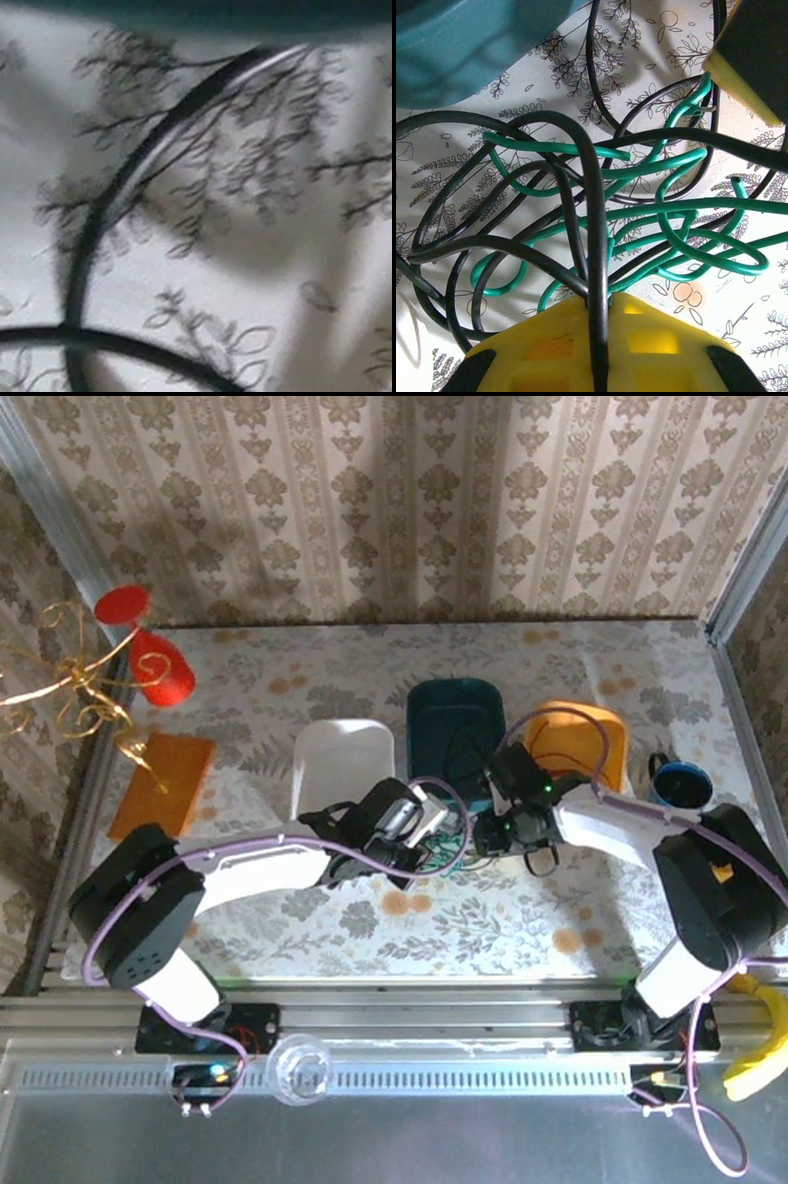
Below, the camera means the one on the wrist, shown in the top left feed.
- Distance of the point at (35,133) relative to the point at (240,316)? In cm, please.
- ~3.9 centimeters
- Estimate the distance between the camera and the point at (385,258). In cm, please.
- ~10.1 centimeters
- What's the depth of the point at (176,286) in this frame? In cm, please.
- ~11.4 centimeters
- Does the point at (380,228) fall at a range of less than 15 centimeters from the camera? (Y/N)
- Y
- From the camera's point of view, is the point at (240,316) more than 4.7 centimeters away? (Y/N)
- Y
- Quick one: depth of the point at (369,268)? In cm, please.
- ~10.2 centimeters
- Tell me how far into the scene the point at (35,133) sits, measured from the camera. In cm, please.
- ~12.0 centimeters
